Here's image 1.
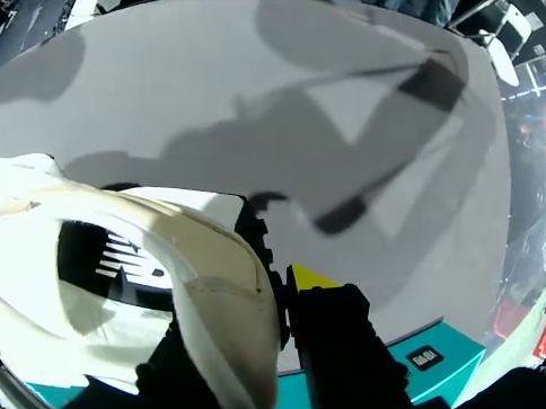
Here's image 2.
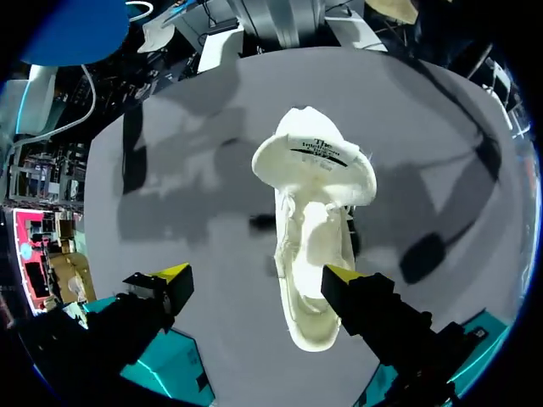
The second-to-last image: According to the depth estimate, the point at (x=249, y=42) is 27 centimeters from the camera.
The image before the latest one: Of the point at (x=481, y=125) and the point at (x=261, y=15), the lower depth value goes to the point at (x=261, y=15).
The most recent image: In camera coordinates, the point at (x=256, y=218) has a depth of 27 centimeters.
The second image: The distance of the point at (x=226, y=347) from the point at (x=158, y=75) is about 249 centimeters.
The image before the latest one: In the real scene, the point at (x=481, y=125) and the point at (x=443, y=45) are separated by 19 centimeters, point to point.
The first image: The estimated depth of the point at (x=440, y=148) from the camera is 33 centimeters.
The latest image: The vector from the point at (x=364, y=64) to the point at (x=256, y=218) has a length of 36 centimeters.
